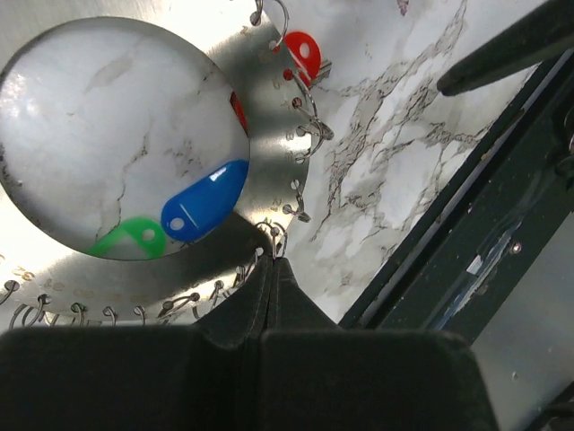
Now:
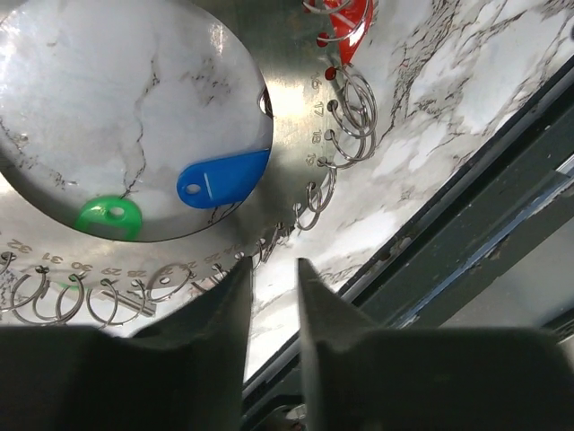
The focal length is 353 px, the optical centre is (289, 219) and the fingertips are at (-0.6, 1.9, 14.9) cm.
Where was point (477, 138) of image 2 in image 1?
[398, 233]
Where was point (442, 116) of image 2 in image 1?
[368, 210]
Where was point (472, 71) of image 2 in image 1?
[385, 177]
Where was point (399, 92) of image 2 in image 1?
[333, 186]
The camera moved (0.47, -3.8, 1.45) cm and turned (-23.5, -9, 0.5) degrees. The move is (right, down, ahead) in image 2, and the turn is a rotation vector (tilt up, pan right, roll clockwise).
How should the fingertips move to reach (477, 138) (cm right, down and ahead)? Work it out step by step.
Same point in image 1: (398, 233)
Lens distortion: small
With the camera's turn undone = (398, 233) rotated by (23.5, 9, -0.5) degrees = (474, 76)
Parallax in y = 76 - 138 = -62 px
Pixels from centre = 76 - 219 = -143 px
Depth = (focal length * move down - pixels from centre * move ahead) / parallax = (353 * (-3.8) - (-143) * 1.45) / (-62) = (-1341.4 - (-207.35)) / (-62) = -1134.05 / (-62) = 18.3 cm
Right of the camera = (x - centre x) * depth / focal length = (477 - 289) * 18.3 / 353 = 9.7 cm
Down from the camera = (y - centre y) * depth / focal length = (138 - 219) * 18.3 / 353 = -4.2 cm
Offset = (right, down, depth) - fingertips = (9.7, -4.2, 18.3) - (-0.6, 1.9, 14.9) = (10.3, -6.1, 3.4) cm
If I closed now, would that point be between the fingertips? no
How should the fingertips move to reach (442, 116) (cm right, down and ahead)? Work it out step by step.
Same point in image 1: (368, 210)
Lens distortion: small
With the camera's turn undone = (368, 210) rotated by (23.5, 9, -0.5) degrees = (441, 48)
Parallax in y = 48 - 116 = -68 px
Pixels from centre = 48 - 219 = -171 px
Depth = (focal length * move down - pixels from centre * move ahead) / parallax = (353 * (-3.8) - (-171) * 1.45) / (-68) = (-1341.4 - (-247.95)) / (-68) = -1093.45 / (-68) = 16.1 cm
Right of the camera = (x - centre x) * depth / focal length = (442 - 289) * 16.1 / 353 = 7.0 cm
Down from the camera = (y - centre y) * depth / focal length = (116 - 219) * 16.1 / 353 = -4.7 cm
Offset = (right, down, depth) - fingertips = (7.0, -4.7, 16.1) - (-0.6, 1.9, 14.9) = (7.6, -6.6, 1.2) cm
If I closed now, would that point be between the fingertips? no
